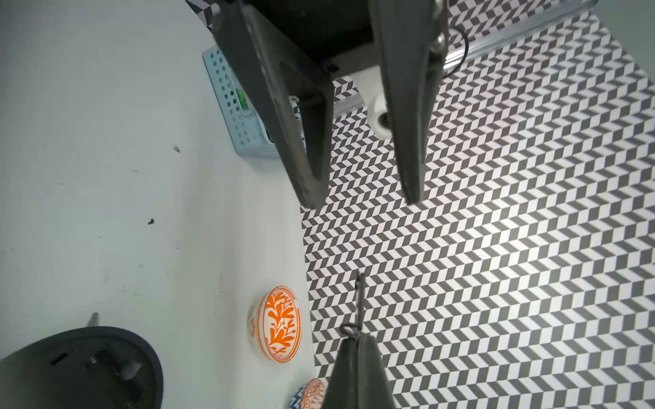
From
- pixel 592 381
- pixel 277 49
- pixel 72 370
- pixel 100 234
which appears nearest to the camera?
pixel 277 49

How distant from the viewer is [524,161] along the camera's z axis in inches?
20.61

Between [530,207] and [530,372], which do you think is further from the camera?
[530,207]

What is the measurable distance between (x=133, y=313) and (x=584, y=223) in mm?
746

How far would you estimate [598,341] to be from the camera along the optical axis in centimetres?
40.5

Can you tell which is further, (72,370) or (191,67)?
(191,67)

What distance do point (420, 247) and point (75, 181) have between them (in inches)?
22.32

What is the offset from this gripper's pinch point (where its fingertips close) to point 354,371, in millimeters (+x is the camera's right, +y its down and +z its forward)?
(-1, -5, -24)

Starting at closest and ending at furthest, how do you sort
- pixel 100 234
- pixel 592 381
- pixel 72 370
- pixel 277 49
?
pixel 277 49, pixel 72 370, pixel 100 234, pixel 592 381

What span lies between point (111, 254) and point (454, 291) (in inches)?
22.35

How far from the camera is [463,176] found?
55.9 cm

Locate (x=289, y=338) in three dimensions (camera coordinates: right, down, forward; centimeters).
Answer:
(-9.5, 20.7, 40.4)

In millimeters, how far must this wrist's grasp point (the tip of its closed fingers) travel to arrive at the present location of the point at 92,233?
306

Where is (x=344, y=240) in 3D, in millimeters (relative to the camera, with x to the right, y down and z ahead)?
(4, 68, 606)

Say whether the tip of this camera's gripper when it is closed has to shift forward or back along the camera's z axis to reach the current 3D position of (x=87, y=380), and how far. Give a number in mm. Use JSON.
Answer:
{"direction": "forward", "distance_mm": 79}

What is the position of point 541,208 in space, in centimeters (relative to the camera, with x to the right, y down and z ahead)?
(42.1, -1.0, 48.6)

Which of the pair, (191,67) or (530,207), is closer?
(191,67)

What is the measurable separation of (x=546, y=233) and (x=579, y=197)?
3.85 inches

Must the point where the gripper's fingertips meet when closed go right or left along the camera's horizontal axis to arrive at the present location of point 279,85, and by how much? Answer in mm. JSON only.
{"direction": "left", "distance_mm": 29}

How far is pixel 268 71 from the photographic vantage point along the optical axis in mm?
84

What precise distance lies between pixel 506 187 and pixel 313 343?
1.867 feet

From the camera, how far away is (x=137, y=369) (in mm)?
202

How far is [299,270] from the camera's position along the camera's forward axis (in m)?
0.631

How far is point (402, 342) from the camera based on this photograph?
0.508 m

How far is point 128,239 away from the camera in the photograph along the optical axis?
26.8cm

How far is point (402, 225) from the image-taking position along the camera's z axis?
57.2 centimetres

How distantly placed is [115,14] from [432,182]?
0.642 metres
